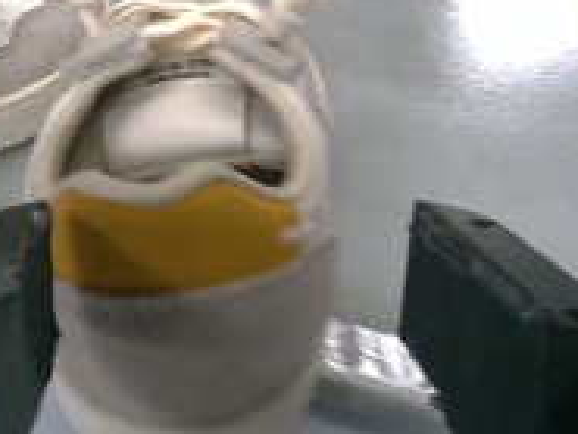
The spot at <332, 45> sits 253 mm from the camera.
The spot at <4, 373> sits 72 mm from the camera.
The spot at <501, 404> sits 83 mm from the camera.
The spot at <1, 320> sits 71 mm from the camera.
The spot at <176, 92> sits 126 mm from the camera.
